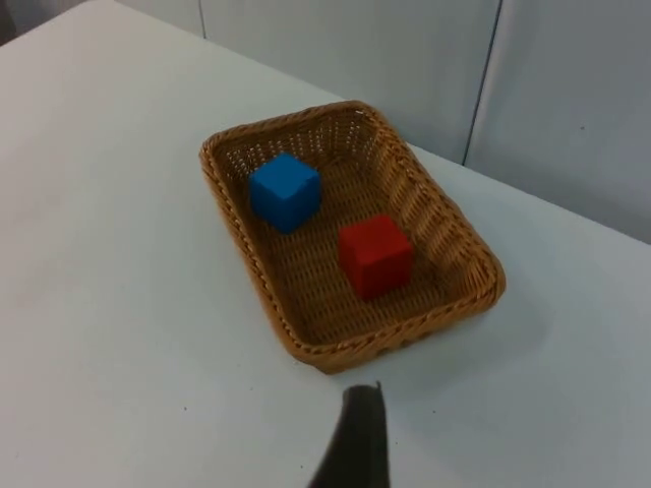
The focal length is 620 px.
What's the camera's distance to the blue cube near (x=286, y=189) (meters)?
Somewhere near 0.581m.
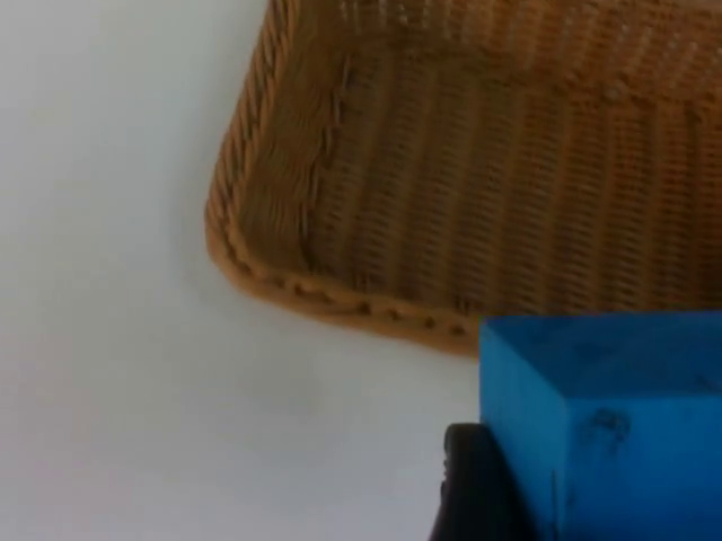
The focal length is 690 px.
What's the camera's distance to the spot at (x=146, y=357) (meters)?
Somewhere near 0.311m.
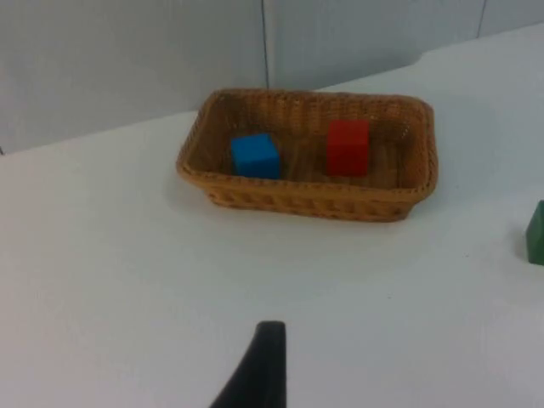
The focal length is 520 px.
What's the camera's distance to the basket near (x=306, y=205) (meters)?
Somewhere near 0.599m.
